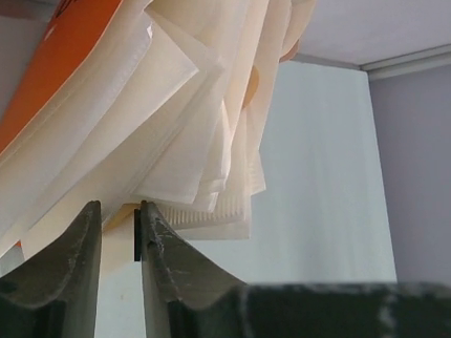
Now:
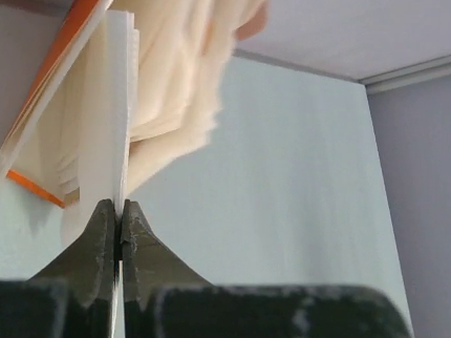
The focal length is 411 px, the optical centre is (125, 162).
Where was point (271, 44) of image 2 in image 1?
hidden
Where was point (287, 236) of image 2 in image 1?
[289, 245]
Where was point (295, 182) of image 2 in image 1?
[297, 185]
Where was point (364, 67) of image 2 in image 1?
[369, 54]
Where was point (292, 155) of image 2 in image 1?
[294, 157]
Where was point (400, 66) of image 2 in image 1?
[405, 54]
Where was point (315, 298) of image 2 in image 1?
on the gripper
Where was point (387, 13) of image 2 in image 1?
[408, 6]
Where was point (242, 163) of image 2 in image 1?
hidden
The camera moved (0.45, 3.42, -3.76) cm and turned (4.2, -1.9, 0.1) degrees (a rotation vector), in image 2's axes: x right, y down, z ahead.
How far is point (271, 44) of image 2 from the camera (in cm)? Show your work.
In image 1: hidden, so can't triangulate
Estimated depth ≈ 42.5 cm
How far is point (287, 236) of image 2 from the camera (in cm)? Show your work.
In image 1: (289, 245)
Lens distortion: small
Corrected for the turn = (289, 245) rotated by (-4.2, 1.9, -0.1) degrees = (308, 278)
Disparity in y = 278 - 236 = 42 px
Pixels from centre = 278 - 162 = 116 px
Depth = (focal length * move down - pixels from centre * move ahead) / disparity = (411 * 3.42 - 116 * (-3.76)) / 42 = (1405.62 - (-436.16)) / 42 = 1841.78 / 42 = 43.9 cm
